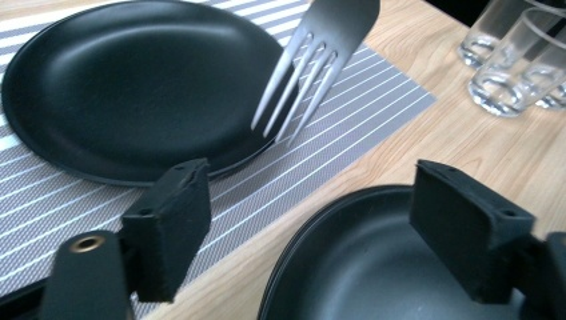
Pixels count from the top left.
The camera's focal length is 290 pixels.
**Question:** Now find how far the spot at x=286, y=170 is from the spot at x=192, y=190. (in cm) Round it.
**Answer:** Estimated: 15 cm.

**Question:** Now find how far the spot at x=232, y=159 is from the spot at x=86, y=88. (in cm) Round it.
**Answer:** Estimated: 14 cm.

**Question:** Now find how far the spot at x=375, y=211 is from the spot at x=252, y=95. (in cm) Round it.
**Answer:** Estimated: 14 cm.

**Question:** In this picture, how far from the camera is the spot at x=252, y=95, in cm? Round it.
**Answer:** I'd say 25 cm.

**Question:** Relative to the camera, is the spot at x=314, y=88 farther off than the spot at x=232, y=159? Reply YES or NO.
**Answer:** YES

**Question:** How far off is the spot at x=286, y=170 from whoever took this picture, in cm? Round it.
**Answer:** 23 cm.

